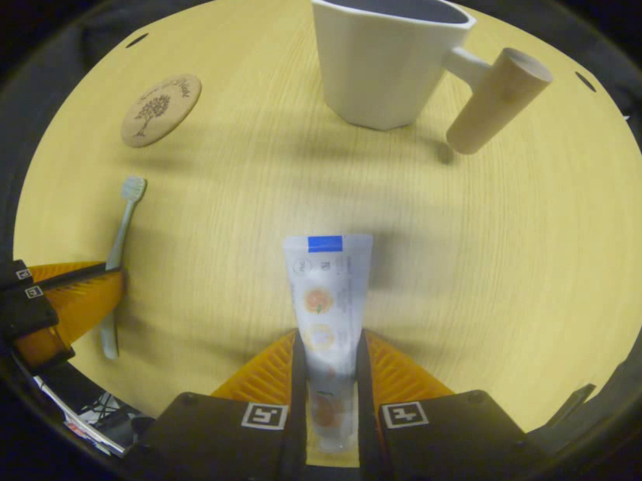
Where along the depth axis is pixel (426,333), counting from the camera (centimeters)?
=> 13.6 centimeters
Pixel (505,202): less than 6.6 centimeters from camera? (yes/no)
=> no
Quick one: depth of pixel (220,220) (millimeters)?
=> 151 millimeters
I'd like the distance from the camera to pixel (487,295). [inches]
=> 5.3 inches
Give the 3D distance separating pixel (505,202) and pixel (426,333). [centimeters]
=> 11.5 centimeters
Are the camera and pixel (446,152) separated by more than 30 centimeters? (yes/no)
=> no
